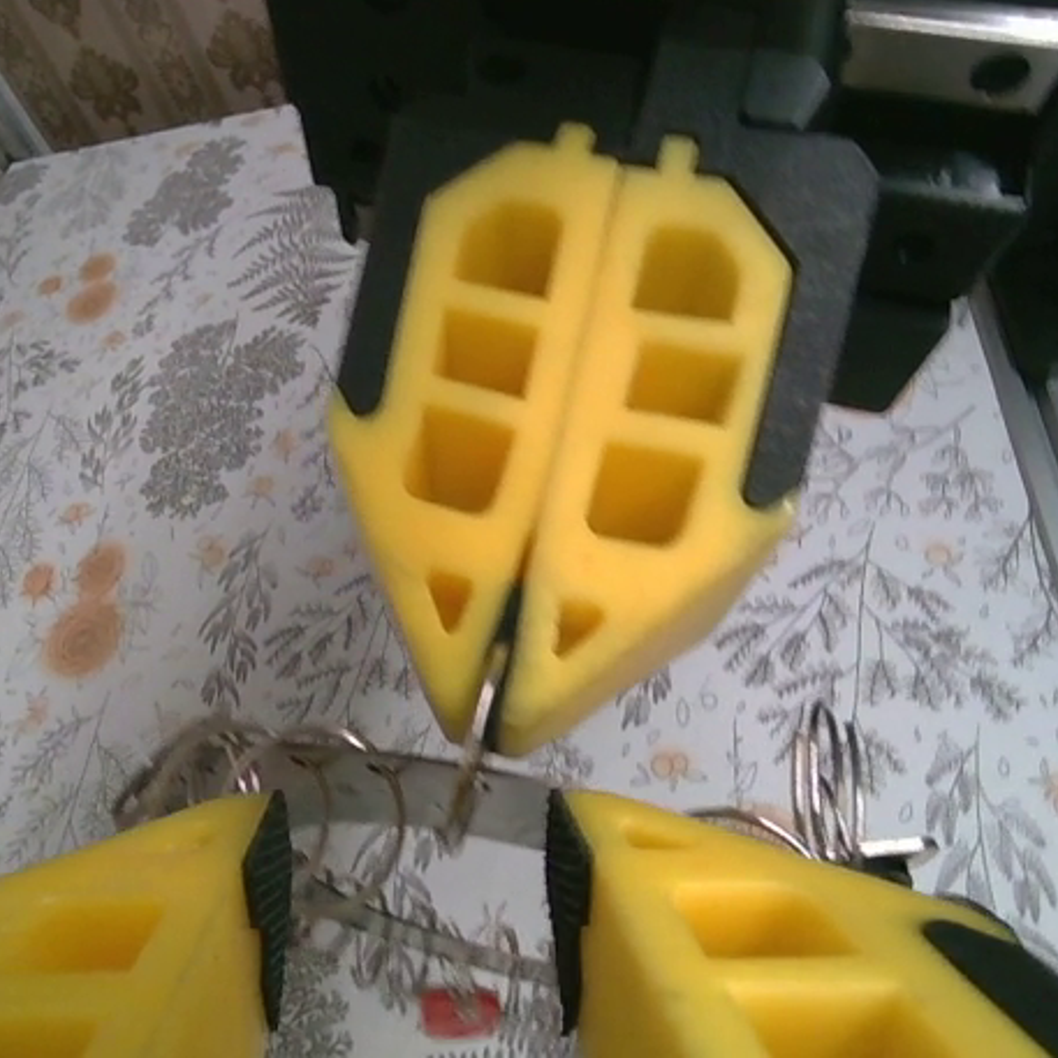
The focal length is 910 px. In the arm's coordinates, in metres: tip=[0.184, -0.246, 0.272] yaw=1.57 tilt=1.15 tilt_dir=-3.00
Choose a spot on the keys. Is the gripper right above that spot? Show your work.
Keys: at (482, 725)
Spot straight below the gripper: below the image
Offset right in the image ≈ 0.009 m
Offset up in the image ≈ 0.008 m
Image right, in the arm's axes = (cos(yaw), sin(yaw)) = (cos(1.57), sin(1.57)) = (0.001, 1.000)
Image up, in the arm's axes = (-sin(yaw), cos(yaw)) = (-1.000, 0.001)
Move = offset right × image right + offset up × image up = 0.009 × (0.001, 1.000) + 0.008 × (-1.000, 0.001) = (-0.008, 0.009) m
Target = tip + move = (0.184, -0.246) + (-0.008, 0.009) = (0.176, -0.237) m
Distance to move = √((-0.008)² + 0.009²) = 0.012 m
Lined up (within 0.02 m)? 0.012 < 0.02, so yes
